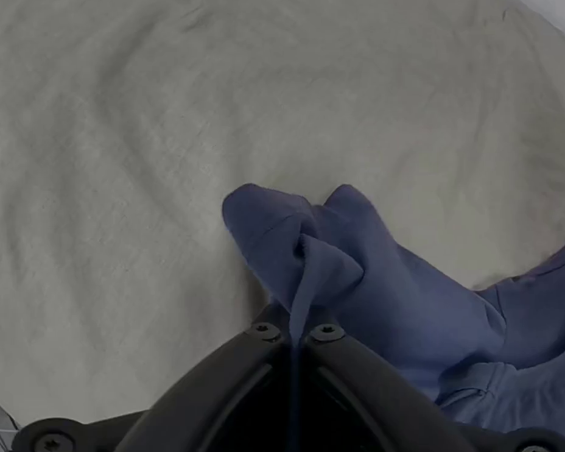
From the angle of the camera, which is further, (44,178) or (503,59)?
(503,59)

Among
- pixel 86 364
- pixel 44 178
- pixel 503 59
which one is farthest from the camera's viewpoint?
pixel 503 59

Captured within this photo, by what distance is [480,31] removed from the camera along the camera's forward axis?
0.392 meters

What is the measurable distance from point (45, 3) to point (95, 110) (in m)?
0.143

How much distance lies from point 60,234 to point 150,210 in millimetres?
51

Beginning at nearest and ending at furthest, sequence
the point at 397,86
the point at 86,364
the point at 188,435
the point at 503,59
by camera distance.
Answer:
the point at 188,435
the point at 86,364
the point at 397,86
the point at 503,59

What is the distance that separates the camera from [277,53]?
24.9 cm

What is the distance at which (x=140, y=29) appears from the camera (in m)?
0.223

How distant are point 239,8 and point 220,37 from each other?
4.8 cm

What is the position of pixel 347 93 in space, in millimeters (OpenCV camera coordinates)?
(50, -102, 252)

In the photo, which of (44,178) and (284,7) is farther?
(284,7)

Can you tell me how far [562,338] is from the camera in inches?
8.25

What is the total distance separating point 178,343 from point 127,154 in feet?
0.353

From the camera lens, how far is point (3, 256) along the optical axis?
145 mm

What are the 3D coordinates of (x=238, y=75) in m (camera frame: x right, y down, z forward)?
(-0.032, -0.106, 0.230)

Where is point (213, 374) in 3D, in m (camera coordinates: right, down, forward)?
(-0.016, 0.035, 0.077)

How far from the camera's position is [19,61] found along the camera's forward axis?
0.184m

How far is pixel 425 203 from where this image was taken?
22.9 cm

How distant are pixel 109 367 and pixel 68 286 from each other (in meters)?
0.043

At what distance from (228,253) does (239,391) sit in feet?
0.372

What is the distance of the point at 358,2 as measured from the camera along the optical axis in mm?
319

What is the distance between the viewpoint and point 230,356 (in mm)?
85

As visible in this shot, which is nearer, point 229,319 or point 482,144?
point 229,319
